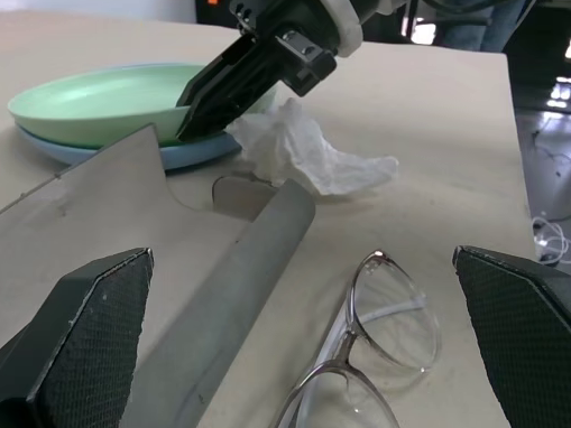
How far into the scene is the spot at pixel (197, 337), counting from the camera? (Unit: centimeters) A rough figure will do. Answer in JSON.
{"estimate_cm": 15}
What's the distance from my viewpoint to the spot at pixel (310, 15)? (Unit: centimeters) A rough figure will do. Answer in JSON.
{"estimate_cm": 23}
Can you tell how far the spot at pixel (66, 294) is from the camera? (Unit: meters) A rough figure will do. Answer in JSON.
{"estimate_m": 0.07}
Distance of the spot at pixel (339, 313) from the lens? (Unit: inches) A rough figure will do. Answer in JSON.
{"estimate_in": 7}
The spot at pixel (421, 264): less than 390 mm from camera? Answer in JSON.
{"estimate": true}
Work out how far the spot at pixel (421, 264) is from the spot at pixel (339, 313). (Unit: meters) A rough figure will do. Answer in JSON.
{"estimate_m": 0.06}
